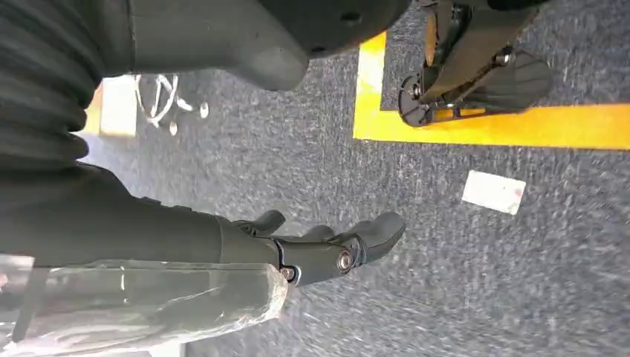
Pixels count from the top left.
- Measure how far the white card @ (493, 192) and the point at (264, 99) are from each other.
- 58.6 centimeters
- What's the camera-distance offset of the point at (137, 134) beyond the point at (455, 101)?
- 82.0 centimeters
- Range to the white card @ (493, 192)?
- 52.5 centimeters
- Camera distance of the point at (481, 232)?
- 53.9 centimeters
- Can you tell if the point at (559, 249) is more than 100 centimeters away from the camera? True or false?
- false
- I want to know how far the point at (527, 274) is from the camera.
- 50.0 centimeters
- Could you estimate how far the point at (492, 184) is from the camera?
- 52.4 centimeters
